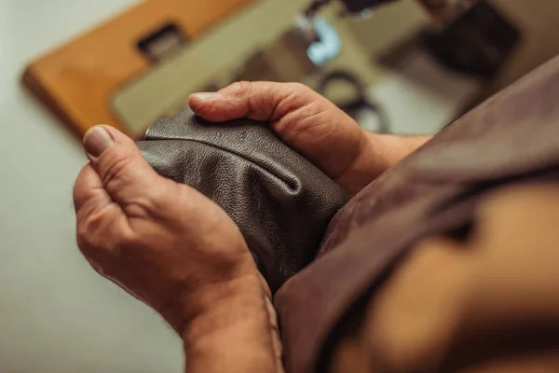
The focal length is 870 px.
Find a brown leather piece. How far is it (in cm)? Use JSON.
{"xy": [251, 186], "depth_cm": 58.1}
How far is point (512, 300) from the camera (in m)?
0.408
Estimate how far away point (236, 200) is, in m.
0.574
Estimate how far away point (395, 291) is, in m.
0.434
